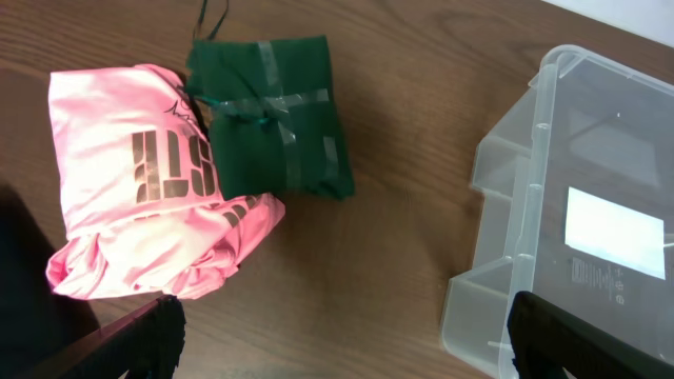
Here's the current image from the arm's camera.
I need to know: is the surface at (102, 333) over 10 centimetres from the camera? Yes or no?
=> No.
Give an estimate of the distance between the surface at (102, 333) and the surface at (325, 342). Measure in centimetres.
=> 26.0 centimetres.
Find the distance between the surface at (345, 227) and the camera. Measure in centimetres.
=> 33.9 centimetres.
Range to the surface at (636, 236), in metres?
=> 0.384 metres.
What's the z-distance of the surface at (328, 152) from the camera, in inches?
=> 12.4 inches.
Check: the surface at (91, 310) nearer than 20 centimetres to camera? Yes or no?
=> No.
